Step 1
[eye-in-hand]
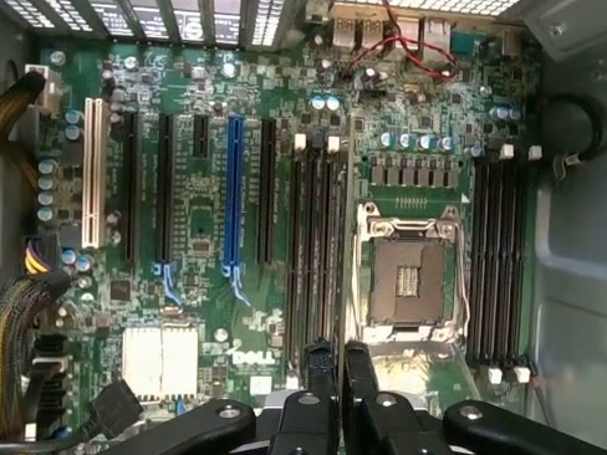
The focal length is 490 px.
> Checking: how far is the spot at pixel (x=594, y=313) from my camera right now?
28.4cm
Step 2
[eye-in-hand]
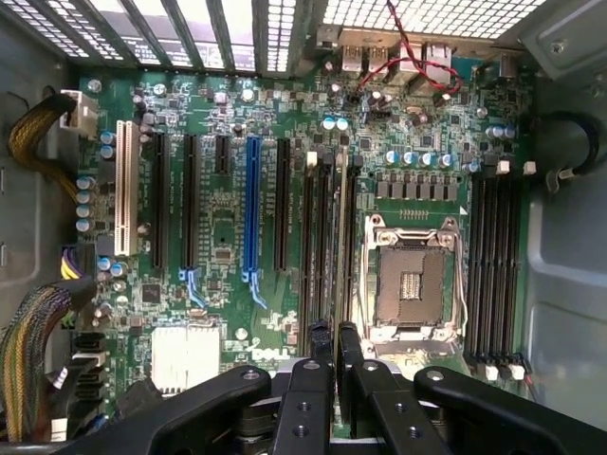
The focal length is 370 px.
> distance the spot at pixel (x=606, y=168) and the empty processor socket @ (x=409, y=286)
13.9cm
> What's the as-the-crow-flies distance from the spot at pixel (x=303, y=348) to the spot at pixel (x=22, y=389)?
16.0cm
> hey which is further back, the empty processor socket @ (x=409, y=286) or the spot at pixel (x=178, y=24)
the empty processor socket @ (x=409, y=286)
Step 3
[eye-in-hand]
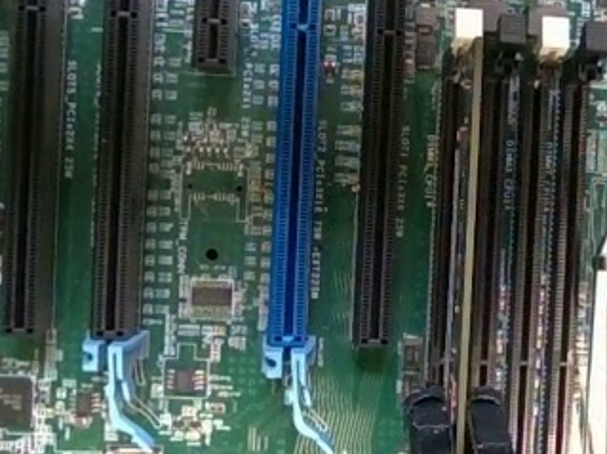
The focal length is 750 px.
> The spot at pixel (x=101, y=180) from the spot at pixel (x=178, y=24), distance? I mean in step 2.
11.5cm
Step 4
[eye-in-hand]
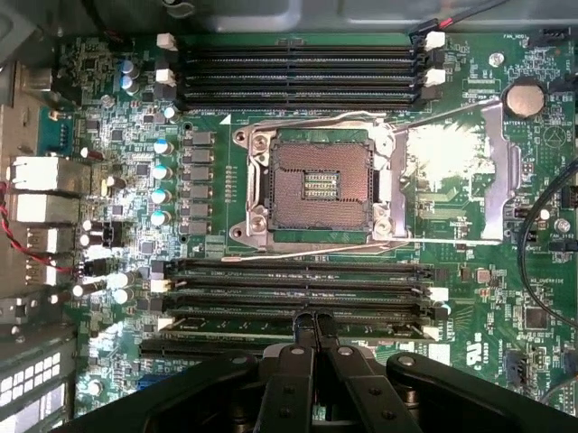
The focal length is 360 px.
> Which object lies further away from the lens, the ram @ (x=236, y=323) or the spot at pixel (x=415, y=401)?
the ram @ (x=236, y=323)
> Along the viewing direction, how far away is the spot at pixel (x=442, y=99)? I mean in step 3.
18.4cm
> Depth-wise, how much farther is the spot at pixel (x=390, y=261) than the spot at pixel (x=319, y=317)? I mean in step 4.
5.5cm
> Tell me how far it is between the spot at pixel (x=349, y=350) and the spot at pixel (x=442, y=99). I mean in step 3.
6.7cm
